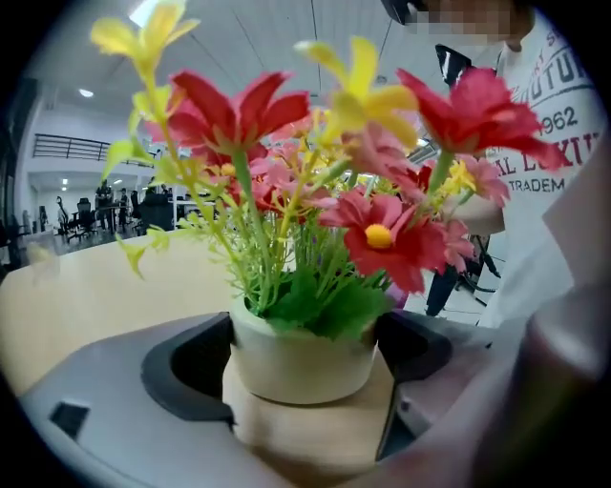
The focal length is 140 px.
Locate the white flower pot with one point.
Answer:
(298, 360)

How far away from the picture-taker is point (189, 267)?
36.1 centimetres

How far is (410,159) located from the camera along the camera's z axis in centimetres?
290.5
